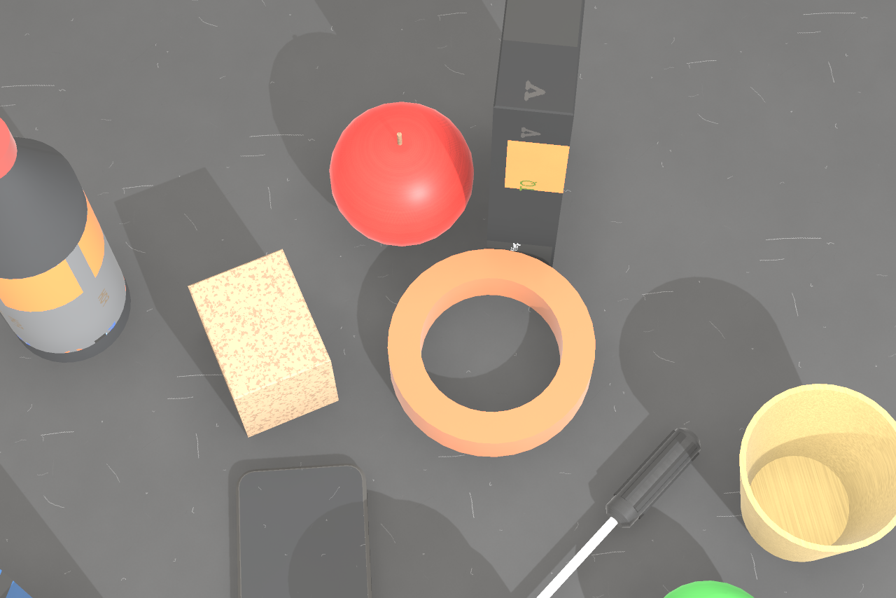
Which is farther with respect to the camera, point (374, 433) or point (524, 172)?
point (374, 433)

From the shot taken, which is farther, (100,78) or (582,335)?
(100,78)

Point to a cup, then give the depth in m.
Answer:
(818, 473), 0.876 m

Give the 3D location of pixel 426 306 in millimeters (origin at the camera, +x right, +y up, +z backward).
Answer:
(-11, -4, -890)

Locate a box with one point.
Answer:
(533, 124)

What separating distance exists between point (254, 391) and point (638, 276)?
9.06 inches

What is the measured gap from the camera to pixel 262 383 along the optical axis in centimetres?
83.1

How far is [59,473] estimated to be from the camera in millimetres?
881

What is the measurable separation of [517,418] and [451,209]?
0.385 ft

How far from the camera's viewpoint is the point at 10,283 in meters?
0.800

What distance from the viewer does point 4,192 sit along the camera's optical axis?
0.752 metres

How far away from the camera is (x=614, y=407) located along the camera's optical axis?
2.933 ft

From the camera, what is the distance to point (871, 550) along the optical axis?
0.864m

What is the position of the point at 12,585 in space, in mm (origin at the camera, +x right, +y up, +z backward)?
(-190, -125, -722)

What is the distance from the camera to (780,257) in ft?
3.040

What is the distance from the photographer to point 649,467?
863mm

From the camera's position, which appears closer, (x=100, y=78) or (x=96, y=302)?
(x=96, y=302)

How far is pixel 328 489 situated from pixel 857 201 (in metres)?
0.340

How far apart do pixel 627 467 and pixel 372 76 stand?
0.903ft
